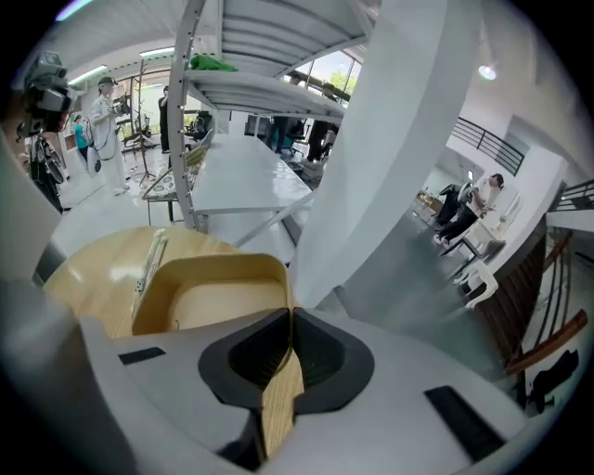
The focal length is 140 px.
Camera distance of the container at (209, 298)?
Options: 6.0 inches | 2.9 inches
6.0 inches
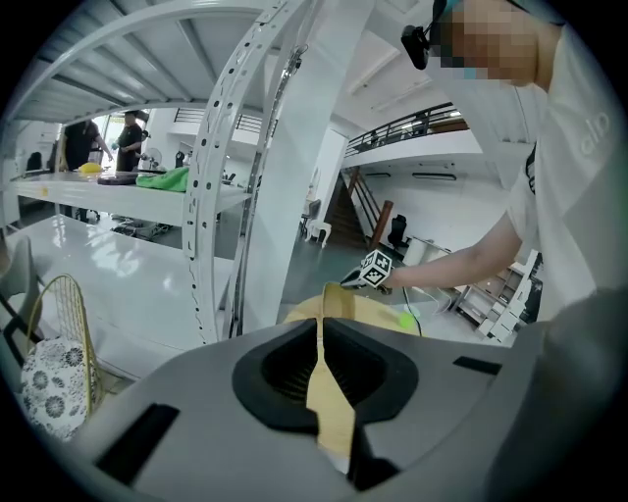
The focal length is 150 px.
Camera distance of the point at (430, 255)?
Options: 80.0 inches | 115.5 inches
115.5 inches
